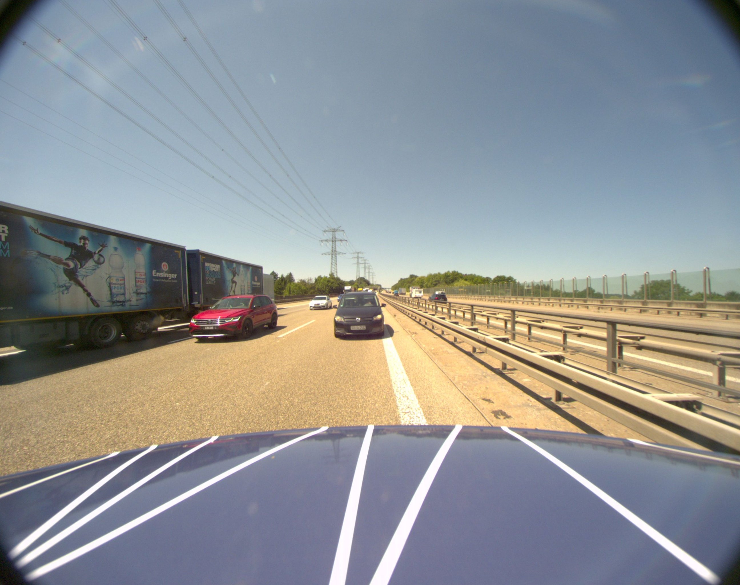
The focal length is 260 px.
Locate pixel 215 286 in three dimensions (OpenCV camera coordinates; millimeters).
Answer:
(-8589, -460, 14311)

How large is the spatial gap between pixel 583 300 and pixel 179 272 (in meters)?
37.0

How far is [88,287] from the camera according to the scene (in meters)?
7.89

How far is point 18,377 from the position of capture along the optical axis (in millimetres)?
5867

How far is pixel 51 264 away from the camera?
275 inches

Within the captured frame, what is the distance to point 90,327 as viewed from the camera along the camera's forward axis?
8.00 metres

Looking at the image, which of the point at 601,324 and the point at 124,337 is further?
the point at 601,324

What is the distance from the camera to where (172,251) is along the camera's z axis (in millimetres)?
11247

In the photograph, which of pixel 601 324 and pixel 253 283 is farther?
pixel 253 283

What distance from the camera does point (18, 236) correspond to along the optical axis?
249 inches

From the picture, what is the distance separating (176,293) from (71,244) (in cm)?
420

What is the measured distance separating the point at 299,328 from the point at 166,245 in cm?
658

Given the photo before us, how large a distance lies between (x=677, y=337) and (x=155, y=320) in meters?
20.8

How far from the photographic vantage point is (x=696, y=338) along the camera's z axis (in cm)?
1006

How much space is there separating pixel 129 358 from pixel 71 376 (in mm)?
1613

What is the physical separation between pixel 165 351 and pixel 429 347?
8.29 m

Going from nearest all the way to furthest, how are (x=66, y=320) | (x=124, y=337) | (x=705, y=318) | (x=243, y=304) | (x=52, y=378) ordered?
1. (x=52, y=378)
2. (x=66, y=320)
3. (x=124, y=337)
4. (x=243, y=304)
5. (x=705, y=318)

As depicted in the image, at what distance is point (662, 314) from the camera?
20946 mm

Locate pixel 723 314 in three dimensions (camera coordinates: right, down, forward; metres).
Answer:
(22.56, 1.23, 16.64)

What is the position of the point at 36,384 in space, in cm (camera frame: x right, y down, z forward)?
(-688, 183, 534)

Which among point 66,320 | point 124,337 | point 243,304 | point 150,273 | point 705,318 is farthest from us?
point 705,318

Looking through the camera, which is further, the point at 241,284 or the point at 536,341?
the point at 241,284

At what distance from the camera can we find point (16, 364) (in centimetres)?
711
